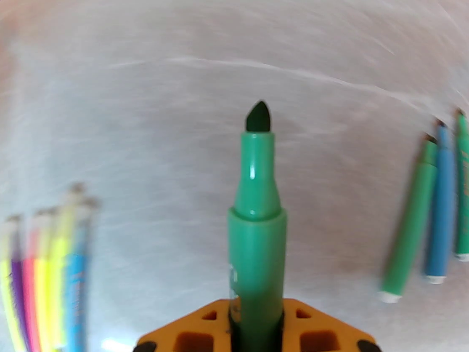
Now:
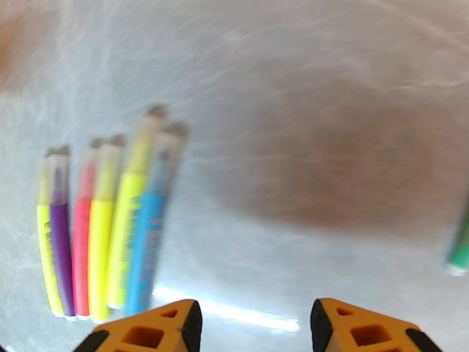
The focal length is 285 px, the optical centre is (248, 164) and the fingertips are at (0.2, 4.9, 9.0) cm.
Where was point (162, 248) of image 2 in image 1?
[89, 298]
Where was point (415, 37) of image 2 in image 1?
[296, 90]
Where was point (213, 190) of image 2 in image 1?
[120, 252]
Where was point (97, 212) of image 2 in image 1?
[39, 268]
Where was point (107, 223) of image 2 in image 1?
[46, 277]
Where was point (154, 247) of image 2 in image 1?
[80, 297]
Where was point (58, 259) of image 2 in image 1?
[18, 306]
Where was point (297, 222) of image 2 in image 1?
[188, 277]
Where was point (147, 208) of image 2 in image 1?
[72, 265]
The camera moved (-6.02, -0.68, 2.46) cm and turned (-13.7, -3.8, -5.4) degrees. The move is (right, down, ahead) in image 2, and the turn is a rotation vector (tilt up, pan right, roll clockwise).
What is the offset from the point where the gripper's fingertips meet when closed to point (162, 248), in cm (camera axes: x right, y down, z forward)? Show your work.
In image 1: (89, 298)
Lens distortion: too large to triangulate
Depth ≈ 16.9 cm
Right of the camera ≈ -5.5 cm
Down from the camera ≈ 5.3 cm
Offset = (right, down, depth) − fingertips = (-5.5, 5.3, 16.9) − (0.2, 4.9, 9.0) = (-5.7, 0.4, 7.9) cm
Is that point where the fingertips would close? no
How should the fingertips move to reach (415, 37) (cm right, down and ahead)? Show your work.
In image 1: (296, 90)
Lens distortion: too large to triangulate
Depth ≈ 15.5 cm
Right of the camera ≈ 11.6 cm
Down from the camera ≈ -8.8 cm
Offset = (right, down, depth) − fingertips = (11.6, -8.8, 15.5) − (0.2, 4.9, 9.0) = (11.4, -13.7, 6.5) cm
Is that point where the fingertips would close? no
